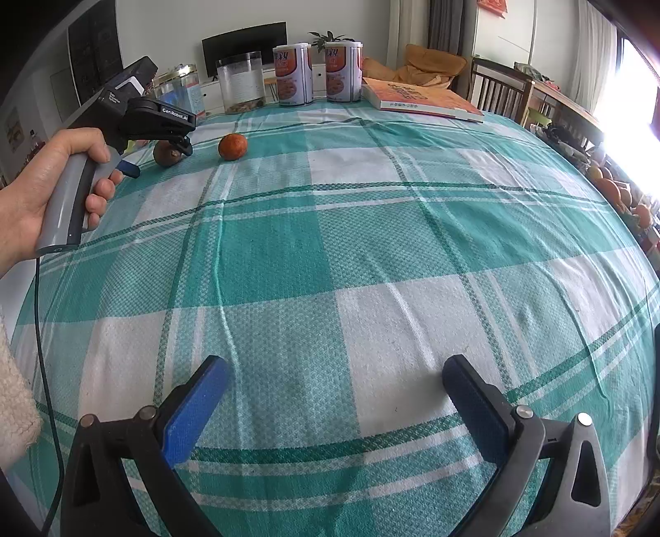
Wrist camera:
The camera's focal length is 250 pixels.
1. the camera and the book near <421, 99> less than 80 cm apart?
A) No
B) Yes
B
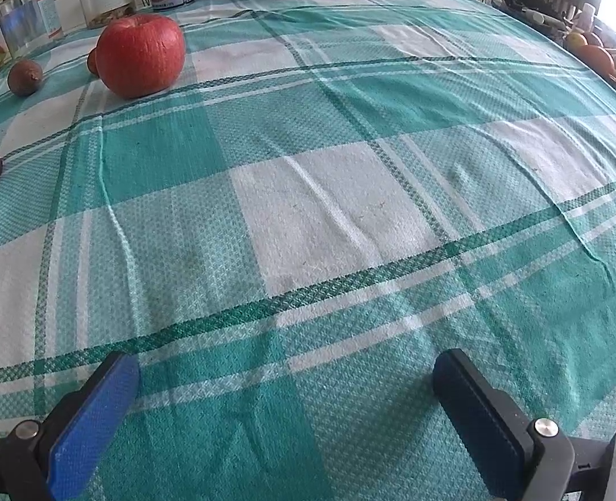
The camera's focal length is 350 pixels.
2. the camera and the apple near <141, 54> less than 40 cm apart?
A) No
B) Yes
B
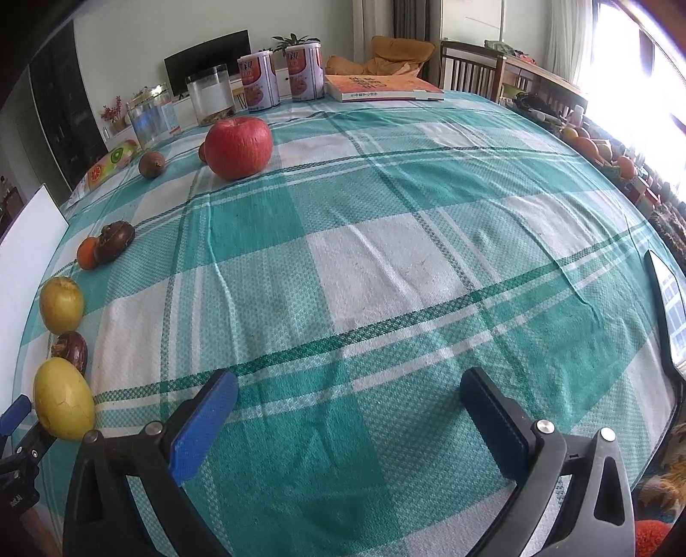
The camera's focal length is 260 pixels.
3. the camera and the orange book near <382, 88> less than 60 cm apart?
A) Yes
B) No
A
